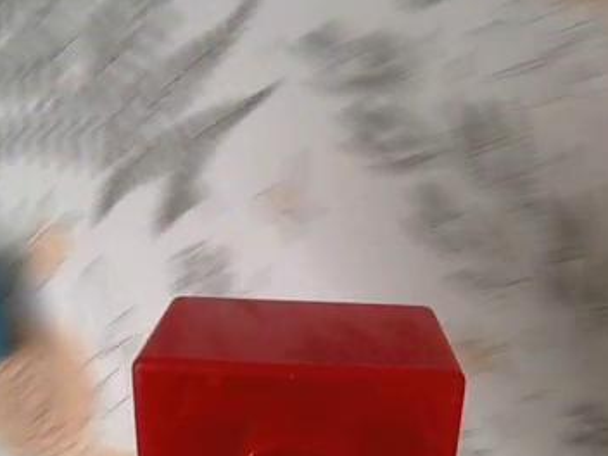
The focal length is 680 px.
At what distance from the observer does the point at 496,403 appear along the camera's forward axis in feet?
0.551

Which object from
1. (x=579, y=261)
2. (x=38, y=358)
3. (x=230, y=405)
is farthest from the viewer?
(x=38, y=358)

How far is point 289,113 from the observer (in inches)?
7.15

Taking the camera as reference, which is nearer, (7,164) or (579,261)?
(579,261)

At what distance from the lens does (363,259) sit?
0.577 feet

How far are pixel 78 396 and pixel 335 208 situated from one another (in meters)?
0.090

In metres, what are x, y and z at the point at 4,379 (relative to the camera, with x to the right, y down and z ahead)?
(-0.088, 0.044, 0.191)

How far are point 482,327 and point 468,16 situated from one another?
0.078m

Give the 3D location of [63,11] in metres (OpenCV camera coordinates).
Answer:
(-0.069, -0.061, 0.195)

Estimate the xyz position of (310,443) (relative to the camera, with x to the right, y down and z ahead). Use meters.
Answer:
(0.001, 0.021, 0.064)

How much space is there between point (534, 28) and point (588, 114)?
2.5 centimetres

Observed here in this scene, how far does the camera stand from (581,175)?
16.8 cm

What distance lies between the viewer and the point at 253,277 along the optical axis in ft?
0.592

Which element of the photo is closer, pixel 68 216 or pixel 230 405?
pixel 230 405

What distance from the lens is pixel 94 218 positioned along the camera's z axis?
0.189m

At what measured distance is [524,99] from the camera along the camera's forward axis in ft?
0.564

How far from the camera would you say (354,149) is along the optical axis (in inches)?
7.01

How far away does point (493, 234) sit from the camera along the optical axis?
0.171 m

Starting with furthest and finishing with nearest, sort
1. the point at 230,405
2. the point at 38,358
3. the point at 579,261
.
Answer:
the point at 38,358
the point at 579,261
the point at 230,405

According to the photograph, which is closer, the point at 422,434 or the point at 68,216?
the point at 422,434

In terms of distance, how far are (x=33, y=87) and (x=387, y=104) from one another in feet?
0.331

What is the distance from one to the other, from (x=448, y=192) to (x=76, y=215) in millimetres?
102

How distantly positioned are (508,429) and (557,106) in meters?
0.081
